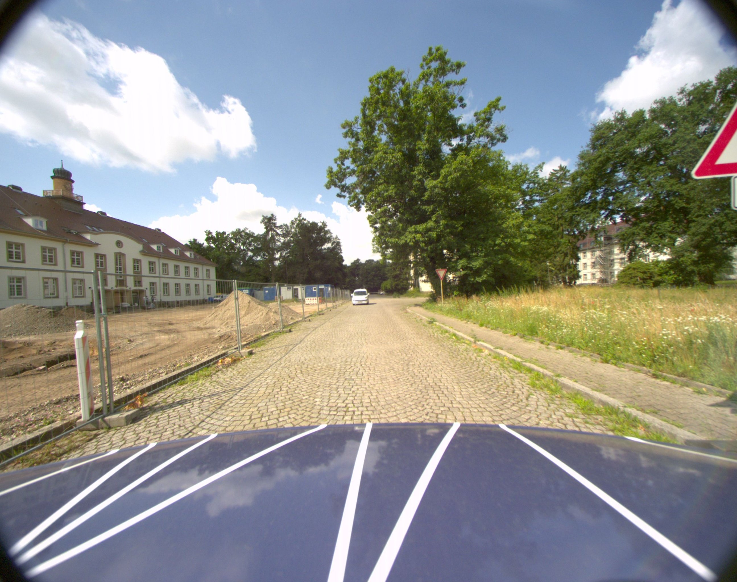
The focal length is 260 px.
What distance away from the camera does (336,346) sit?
7.82 meters

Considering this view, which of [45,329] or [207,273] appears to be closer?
[45,329]

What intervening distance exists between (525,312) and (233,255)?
83482 millimetres

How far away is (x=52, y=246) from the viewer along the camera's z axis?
103 ft

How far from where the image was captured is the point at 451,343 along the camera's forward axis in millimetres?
7682

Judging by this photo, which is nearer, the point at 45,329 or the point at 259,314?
the point at 259,314

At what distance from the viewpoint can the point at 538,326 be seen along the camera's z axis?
7.01 meters

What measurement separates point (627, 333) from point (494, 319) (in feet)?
14.8

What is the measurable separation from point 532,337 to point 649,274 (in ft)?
105

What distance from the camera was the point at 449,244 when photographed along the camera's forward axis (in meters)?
18.4

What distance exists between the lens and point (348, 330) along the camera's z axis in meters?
10.7

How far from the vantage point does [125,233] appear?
4105 cm

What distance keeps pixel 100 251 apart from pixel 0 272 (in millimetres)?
10877

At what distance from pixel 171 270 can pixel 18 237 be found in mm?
21986

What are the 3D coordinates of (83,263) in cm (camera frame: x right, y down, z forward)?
(-3877, -405, 3503)

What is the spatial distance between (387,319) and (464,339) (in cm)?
595

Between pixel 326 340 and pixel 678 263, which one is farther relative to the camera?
pixel 678 263

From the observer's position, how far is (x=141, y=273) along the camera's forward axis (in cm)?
4375

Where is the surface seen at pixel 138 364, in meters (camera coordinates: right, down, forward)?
(-6.79, 2.07, 7.58)

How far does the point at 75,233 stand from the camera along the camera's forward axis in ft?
117

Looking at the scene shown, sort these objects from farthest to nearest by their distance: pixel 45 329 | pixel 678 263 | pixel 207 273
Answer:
pixel 207 273 → pixel 678 263 → pixel 45 329

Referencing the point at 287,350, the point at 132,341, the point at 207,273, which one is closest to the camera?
the point at 287,350

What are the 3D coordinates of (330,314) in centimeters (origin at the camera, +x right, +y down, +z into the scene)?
(-282, 146, 1836)
